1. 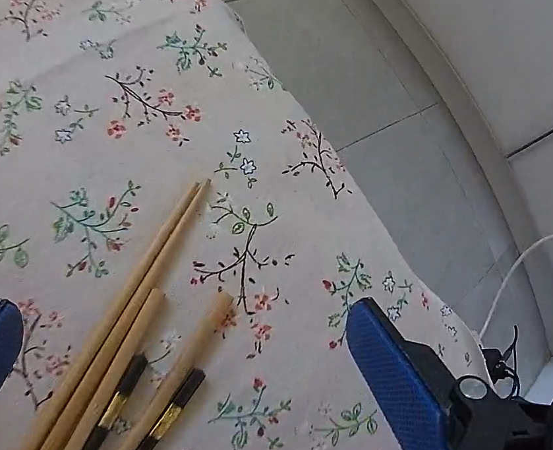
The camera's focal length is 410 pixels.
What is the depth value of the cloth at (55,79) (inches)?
7.9

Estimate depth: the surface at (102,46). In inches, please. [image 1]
8.4

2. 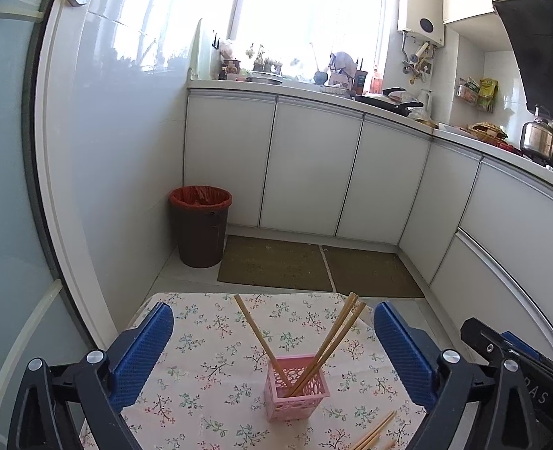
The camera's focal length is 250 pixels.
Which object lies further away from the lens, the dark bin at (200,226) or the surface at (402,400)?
dark bin at (200,226)

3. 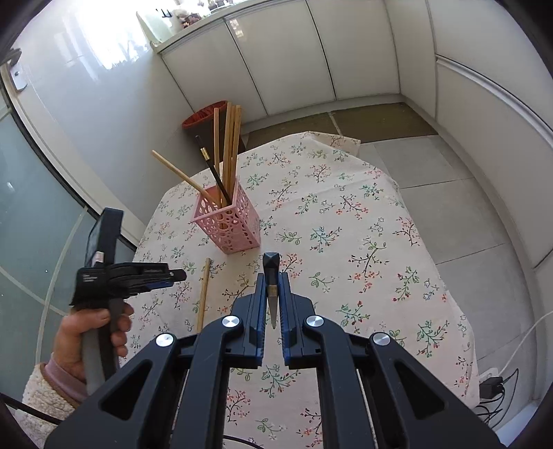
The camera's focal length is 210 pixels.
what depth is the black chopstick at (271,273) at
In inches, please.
4.6

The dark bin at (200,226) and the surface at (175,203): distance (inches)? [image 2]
5.2

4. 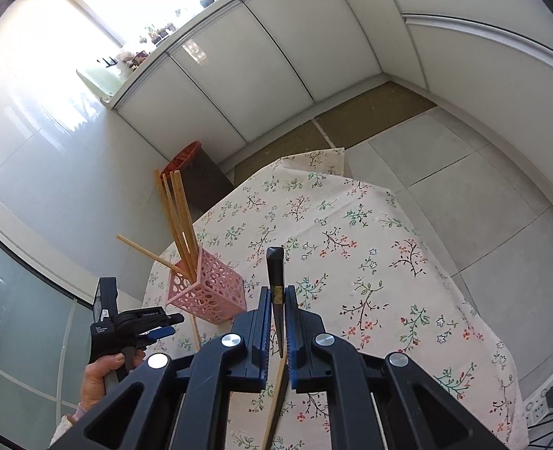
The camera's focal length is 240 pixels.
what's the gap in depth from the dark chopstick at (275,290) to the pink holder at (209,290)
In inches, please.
7.2

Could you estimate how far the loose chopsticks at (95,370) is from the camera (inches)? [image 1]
6.7

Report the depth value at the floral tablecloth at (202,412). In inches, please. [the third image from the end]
11.7

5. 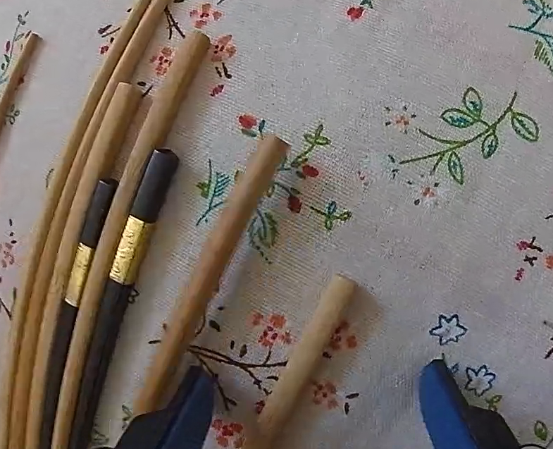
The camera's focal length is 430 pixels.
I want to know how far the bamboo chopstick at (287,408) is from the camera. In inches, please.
4.6

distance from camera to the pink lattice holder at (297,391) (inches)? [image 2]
12.1

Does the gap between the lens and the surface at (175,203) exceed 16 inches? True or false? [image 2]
True

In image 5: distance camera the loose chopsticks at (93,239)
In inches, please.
5.0

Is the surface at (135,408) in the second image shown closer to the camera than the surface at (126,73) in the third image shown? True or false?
True

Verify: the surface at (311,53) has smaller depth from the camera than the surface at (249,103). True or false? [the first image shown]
False

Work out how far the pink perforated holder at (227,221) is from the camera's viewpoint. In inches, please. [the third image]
12.2

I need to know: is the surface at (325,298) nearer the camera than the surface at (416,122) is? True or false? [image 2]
True

